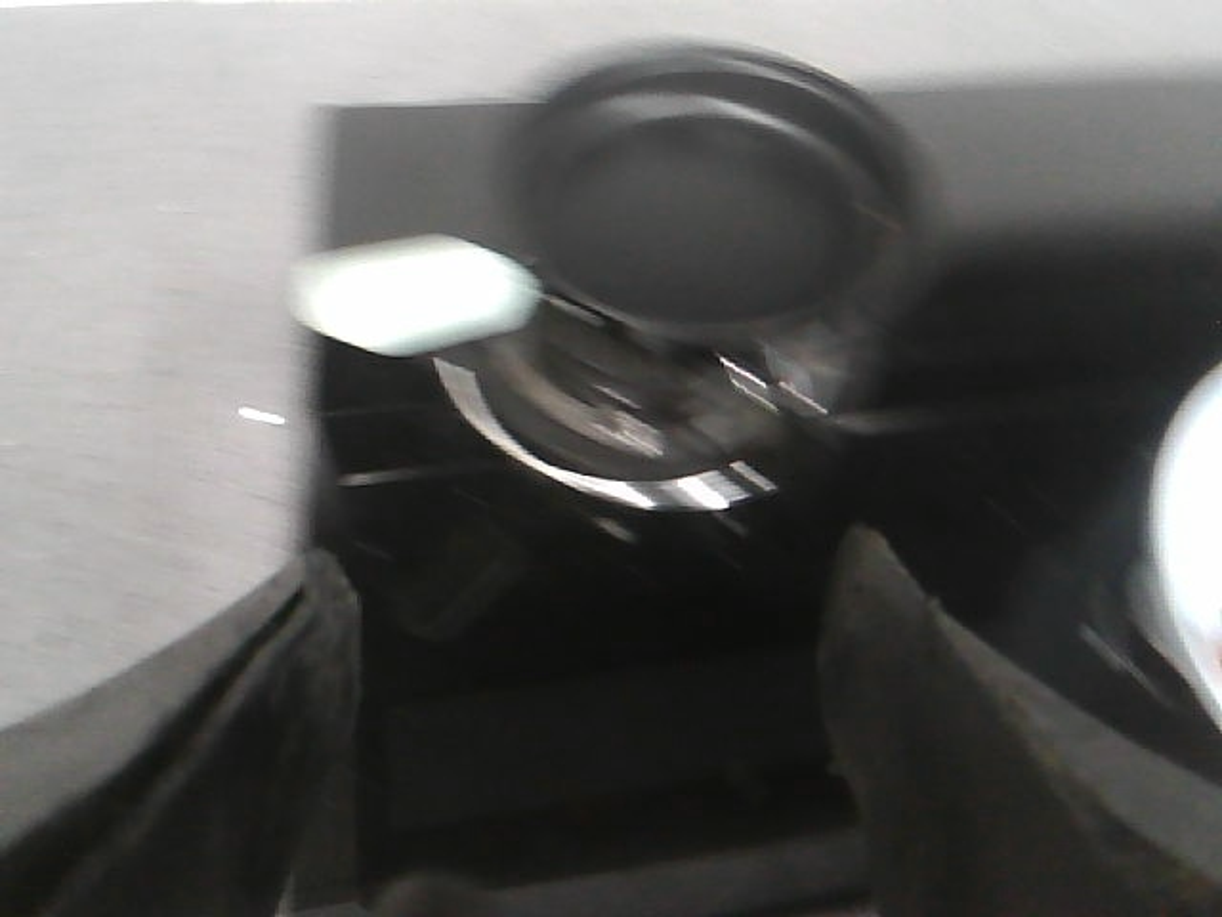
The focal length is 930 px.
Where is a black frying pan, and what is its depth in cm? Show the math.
Position in the image: (715, 195)
Endpoints: (516, 195), (919, 195)
Apparent size = 919 − 516 = 403 px
True size ≈ 14.8 cm
Distance from the camera = focal length × true size / apparent size = 930 × 14.8 / 403 = 34.2 cm
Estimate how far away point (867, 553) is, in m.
0.108
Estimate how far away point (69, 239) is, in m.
0.428
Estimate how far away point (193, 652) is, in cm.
8.4
